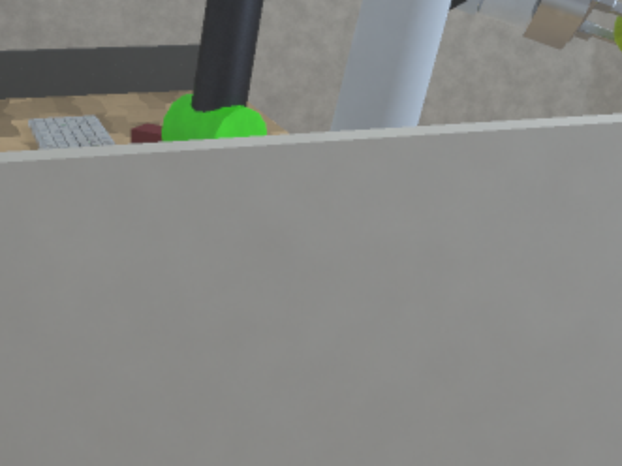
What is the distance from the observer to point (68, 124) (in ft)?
6.074

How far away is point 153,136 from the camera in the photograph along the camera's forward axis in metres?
1.652

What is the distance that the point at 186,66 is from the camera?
220.6 cm

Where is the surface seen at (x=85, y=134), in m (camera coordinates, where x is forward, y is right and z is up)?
(1.796, -0.411, 0.180)

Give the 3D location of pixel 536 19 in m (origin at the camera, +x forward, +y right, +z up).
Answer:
(0.921, 0.207, 0.197)

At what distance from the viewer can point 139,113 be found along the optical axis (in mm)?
2018

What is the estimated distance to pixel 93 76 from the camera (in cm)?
213.8

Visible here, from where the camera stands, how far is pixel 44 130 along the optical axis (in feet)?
5.932

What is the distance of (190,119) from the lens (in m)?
1.442

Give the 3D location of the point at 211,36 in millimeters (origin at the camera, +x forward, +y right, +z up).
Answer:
(1414, -143, 281)

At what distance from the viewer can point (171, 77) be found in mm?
2203

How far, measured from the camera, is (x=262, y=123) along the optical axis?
1.462 metres
